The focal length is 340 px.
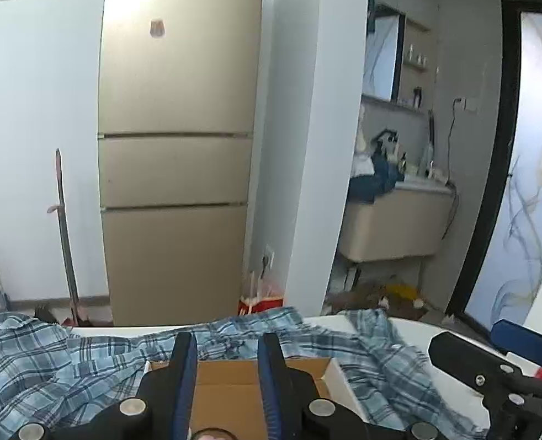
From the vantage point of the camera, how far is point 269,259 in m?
1.699

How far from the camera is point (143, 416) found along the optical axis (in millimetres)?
63

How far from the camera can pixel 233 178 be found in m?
1.184

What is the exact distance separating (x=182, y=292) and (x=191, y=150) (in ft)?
1.783

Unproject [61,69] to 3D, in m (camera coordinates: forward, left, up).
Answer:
(1.203, 0.903, 0.709)

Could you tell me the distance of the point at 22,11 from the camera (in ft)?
3.329

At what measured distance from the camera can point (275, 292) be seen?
1614 mm

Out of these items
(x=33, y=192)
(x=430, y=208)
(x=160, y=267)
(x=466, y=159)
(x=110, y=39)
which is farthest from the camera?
(x=466, y=159)

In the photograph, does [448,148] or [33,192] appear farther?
[448,148]

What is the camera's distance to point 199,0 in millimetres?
923

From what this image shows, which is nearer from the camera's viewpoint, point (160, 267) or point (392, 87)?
point (160, 267)

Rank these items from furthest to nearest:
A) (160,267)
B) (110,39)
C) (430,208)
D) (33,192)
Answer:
1. (430,208)
2. (33,192)
3. (160,267)
4. (110,39)

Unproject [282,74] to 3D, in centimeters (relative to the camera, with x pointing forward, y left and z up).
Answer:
(148.5, -7.0, 68.0)

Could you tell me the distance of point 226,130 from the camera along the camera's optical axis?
3.656 feet

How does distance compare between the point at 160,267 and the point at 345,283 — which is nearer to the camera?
the point at 160,267

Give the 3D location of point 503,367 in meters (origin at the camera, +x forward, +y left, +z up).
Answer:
(0.111, -0.103, -0.059)

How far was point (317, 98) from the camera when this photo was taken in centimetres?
128.9

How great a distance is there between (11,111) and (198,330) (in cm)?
142.7

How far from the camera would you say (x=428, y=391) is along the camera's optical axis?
362 mm

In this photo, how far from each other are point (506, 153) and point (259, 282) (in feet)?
5.351

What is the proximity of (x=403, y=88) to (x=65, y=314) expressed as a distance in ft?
7.832

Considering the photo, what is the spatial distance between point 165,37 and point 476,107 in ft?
5.982

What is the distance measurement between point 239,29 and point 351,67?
521 millimetres
